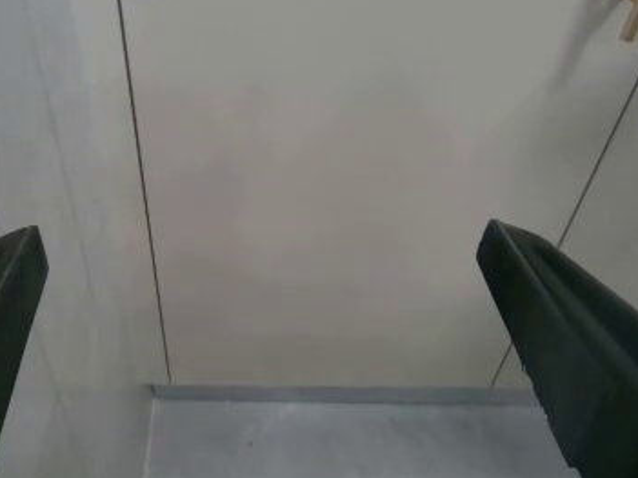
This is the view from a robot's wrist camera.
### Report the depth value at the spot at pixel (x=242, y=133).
47.5 cm

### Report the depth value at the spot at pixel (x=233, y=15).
41.1 cm

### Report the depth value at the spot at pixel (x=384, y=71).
45.8 cm

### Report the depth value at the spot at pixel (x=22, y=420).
29.5 cm

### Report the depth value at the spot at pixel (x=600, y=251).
61.8 cm

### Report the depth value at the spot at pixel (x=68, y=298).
37.2 cm

